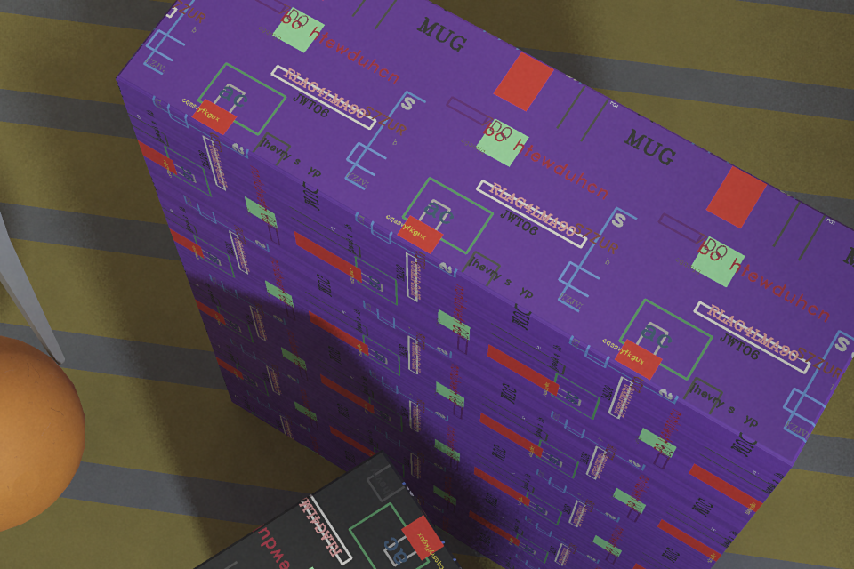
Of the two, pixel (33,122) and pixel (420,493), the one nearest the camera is pixel (420,493).
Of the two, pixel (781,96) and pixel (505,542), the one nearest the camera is pixel (505,542).
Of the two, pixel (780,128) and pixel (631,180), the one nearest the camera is pixel (631,180).
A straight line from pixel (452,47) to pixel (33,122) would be 14 in long.
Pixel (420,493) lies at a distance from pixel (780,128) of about 9 in.
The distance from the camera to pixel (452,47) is 17 in.
